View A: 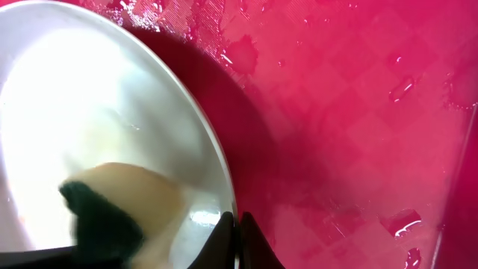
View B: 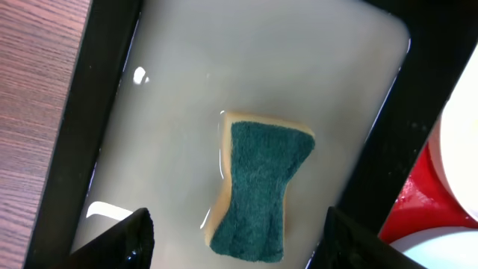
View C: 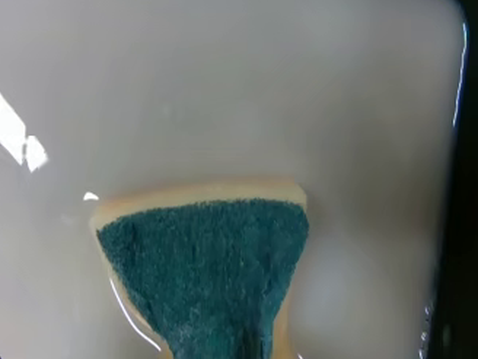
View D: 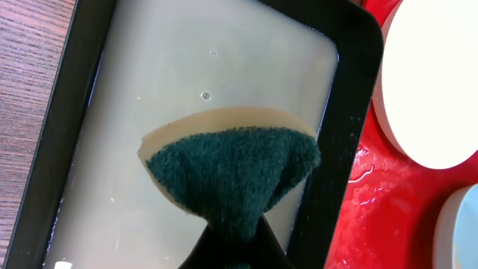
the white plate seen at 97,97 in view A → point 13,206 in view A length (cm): 10.4
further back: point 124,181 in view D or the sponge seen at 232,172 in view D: point 124,181 in view D
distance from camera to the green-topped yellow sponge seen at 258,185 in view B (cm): 14.3
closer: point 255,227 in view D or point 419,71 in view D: point 255,227 in view D
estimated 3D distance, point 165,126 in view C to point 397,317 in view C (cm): 9.3
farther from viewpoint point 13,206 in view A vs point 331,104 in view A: point 13,206 in view A
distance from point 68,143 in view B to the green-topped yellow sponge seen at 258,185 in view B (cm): 10.6
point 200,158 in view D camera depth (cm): 7.0
